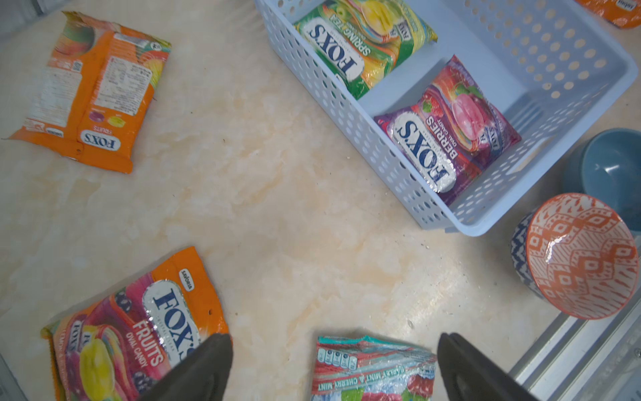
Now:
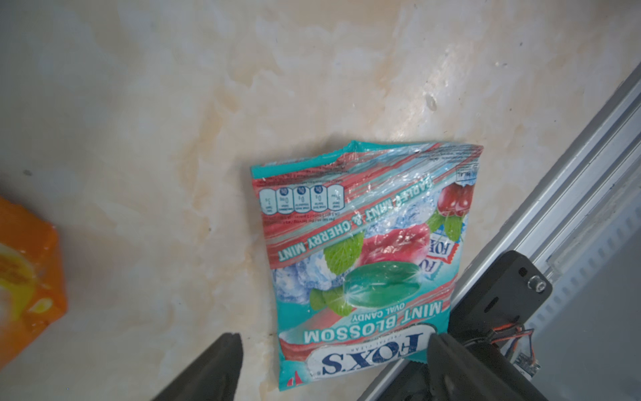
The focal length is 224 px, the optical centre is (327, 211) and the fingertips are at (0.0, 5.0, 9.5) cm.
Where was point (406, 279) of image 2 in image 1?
out of view
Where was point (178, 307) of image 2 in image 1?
out of view
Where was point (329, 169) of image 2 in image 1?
[352, 346]
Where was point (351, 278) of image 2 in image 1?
out of view
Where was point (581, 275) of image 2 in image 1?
out of view
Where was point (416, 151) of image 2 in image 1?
[398, 349]
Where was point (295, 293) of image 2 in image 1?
out of view
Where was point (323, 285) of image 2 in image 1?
out of view
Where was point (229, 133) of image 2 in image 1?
[313, 316]
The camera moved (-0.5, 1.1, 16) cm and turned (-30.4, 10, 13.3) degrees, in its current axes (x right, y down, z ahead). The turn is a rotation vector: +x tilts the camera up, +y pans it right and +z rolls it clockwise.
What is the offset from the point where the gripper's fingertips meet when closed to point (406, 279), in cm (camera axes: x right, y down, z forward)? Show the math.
In image 1: out of view, so can't triangulate
Estimated depth: about 13.6 cm
Right of the camera: about 4.8 cm
Down from the camera: about 3.8 cm
Offset = (right, down, depth) - fingertips = (4.8, 3.8, 13.6) - (0.0, 5.0, 9.5) = (4.8, -1.2, 4.1) cm
If I closed now, would that point be between the fingertips? no
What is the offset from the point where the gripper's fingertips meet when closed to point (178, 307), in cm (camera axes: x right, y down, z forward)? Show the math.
In image 1: out of view, so can't triangulate
Estimated depth: about 13.0 cm
Right of the camera: about -8.7 cm
Down from the camera: about 5.2 cm
Offset = (right, down, depth) - fingertips = (-8.7, 5.2, 13.0) - (0.0, 5.0, 9.5) = (-8.7, 0.2, 3.5) cm
If I closed now, would that point be between the fingertips? no
